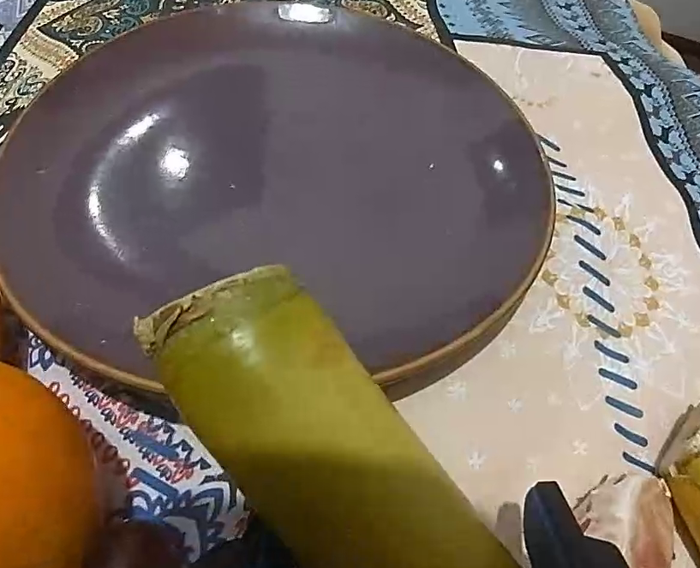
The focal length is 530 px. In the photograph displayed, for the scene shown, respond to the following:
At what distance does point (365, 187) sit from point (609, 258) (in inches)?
3.73

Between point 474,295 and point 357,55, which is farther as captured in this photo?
point 357,55

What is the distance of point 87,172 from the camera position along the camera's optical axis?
16.6 centimetres

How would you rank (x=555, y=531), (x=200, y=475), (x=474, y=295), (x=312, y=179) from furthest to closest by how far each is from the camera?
(x=312, y=179), (x=474, y=295), (x=200, y=475), (x=555, y=531)

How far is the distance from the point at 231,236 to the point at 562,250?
11.4cm

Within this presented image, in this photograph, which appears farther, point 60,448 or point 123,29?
point 123,29

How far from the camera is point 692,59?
1.608m

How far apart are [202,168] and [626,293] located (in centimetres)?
15.8

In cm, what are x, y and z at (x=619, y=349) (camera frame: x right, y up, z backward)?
(9.2, -2.1, -16.3)

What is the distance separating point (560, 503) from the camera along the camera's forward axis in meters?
0.096

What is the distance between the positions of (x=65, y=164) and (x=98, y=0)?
15.5 centimetres

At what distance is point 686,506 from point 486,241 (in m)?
0.105

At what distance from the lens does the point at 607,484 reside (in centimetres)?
12.9

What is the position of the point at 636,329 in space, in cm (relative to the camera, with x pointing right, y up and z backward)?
(10.2, -1.4, -16.8)

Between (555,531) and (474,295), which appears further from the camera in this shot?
(474,295)

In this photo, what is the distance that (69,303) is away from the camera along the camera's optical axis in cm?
12.7

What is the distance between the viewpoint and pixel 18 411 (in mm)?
86

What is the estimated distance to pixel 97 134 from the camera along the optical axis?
0.575 ft

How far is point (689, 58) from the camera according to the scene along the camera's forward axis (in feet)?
5.263

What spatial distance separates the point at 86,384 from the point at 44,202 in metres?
0.063

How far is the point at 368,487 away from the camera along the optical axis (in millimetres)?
85

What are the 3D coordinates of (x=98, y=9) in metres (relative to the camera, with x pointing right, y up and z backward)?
(-0.142, 0.156, -0.240)

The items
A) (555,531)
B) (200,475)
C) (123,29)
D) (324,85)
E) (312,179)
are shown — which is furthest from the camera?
(123,29)
